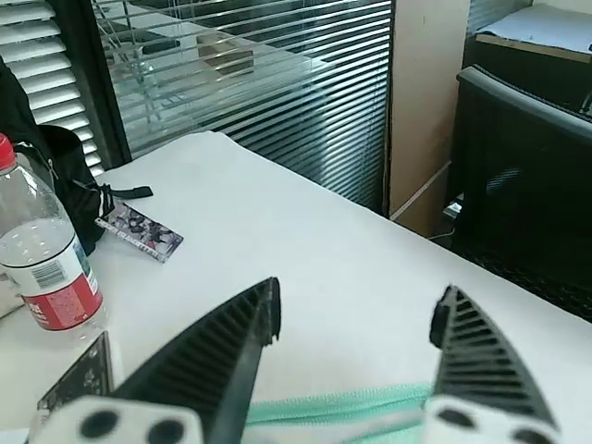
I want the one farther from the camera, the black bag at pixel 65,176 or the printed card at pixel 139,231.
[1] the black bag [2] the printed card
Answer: [2] the printed card
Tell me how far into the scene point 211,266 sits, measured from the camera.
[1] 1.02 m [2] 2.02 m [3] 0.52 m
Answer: [3] 0.52 m
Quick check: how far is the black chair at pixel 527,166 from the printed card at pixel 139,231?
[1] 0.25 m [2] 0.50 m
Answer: [2] 0.50 m
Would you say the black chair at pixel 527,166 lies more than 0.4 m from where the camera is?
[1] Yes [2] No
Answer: [1] Yes
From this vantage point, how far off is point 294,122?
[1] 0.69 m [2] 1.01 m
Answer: [2] 1.01 m
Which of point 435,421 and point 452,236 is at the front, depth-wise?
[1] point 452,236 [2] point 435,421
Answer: [2] point 435,421
